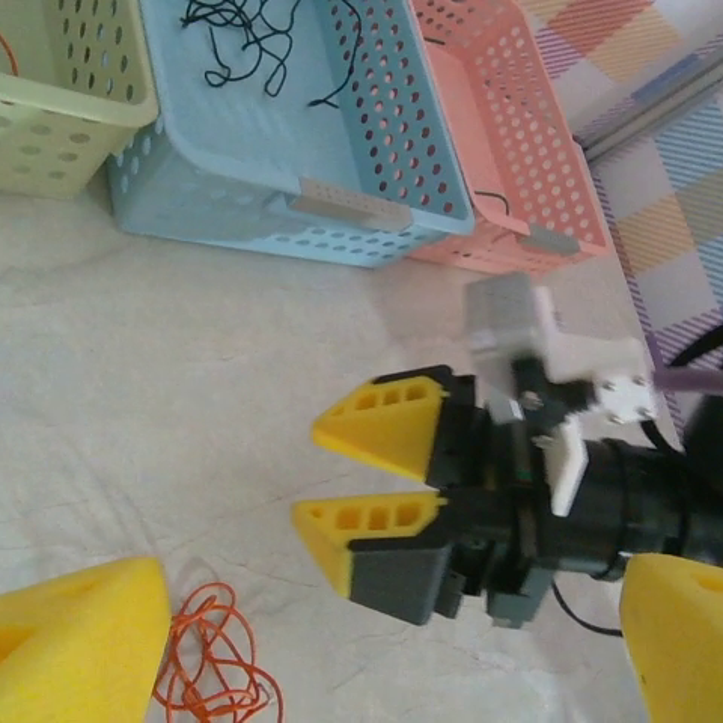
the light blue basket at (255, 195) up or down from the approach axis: Up.
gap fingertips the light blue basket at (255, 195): 23.6cm.
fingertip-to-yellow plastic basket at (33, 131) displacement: Left: 14.0cm, then up: 5.3cm, then forward: 18.0cm.
